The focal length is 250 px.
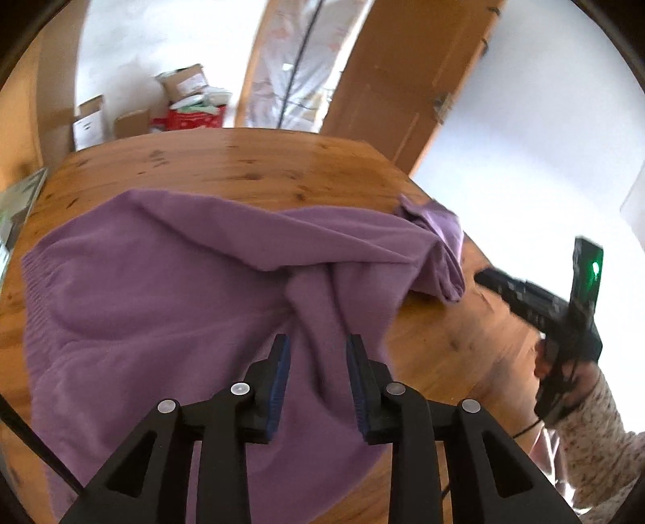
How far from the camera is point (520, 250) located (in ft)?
3.548

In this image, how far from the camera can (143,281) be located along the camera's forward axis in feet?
0.547

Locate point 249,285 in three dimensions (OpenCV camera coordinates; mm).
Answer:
(-59, 7, 199)

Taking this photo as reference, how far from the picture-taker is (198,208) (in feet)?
0.595

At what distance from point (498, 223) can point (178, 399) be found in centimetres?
156.3

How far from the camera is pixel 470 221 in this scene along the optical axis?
50.86 inches

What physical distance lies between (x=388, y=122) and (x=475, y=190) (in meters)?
0.657

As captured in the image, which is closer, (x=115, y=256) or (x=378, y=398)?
(x=378, y=398)

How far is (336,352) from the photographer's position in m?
0.163

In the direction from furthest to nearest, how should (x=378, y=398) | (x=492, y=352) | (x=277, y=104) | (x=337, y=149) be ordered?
(x=277, y=104) → (x=337, y=149) → (x=492, y=352) → (x=378, y=398)

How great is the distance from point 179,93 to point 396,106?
1.170 m

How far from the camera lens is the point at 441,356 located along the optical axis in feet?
0.738

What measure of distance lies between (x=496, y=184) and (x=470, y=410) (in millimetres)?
1497

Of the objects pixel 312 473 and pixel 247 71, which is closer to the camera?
pixel 312 473

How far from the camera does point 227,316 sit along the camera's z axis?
176 mm

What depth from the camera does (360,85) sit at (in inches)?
52.55

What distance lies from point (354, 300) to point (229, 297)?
9.7cm

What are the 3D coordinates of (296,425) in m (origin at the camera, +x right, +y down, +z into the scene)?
(-0.015, 0.094, 0.138)

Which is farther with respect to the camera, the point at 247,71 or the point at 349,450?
the point at 247,71

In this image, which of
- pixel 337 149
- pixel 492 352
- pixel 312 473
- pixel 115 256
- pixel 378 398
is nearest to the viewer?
pixel 378 398

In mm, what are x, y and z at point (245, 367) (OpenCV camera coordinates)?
(-52, 61, 156)

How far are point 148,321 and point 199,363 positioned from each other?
5.2 centimetres

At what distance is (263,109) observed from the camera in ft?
4.795
